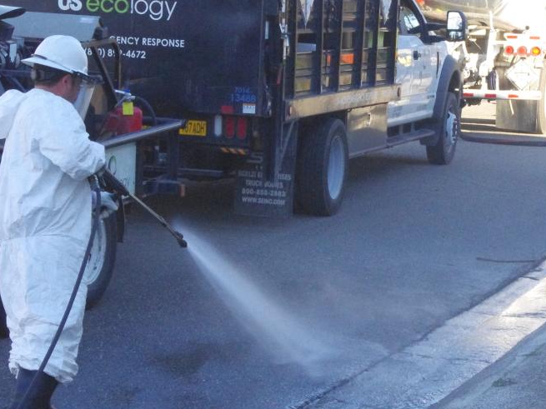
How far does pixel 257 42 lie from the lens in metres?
9.37

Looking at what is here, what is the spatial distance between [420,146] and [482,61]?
2.45 metres

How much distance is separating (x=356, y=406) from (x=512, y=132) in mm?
13461

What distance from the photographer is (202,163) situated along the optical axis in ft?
33.7

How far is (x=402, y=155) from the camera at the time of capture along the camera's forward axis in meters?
15.6

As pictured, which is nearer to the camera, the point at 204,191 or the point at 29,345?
the point at 29,345

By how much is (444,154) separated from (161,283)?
7088mm

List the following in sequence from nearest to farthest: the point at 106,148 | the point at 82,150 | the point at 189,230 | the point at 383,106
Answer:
the point at 82,150
the point at 106,148
the point at 189,230
the point at 383,106

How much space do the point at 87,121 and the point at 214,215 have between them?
296 centimetres

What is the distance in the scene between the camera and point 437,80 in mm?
14228

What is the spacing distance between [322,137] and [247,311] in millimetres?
3349

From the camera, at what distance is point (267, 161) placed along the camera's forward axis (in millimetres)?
9880

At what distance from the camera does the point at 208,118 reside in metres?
9.73

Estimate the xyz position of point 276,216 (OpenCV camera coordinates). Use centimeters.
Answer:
(3, 11, 1027)

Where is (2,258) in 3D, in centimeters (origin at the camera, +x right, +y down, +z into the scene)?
(-115, 23, 488)

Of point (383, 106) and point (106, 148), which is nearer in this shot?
point (106, 148)

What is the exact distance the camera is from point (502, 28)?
1856 cm

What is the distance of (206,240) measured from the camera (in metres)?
9.68

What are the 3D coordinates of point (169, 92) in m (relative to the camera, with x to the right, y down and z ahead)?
(-0.88, -0.95, 9.67)

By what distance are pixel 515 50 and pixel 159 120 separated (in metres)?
9.93

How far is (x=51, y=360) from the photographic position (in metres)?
4.86

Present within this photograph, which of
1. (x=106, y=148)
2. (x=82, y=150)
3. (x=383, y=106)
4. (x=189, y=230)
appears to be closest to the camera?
(x=82, y=150)

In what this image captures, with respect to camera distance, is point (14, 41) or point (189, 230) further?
point (189, 230)
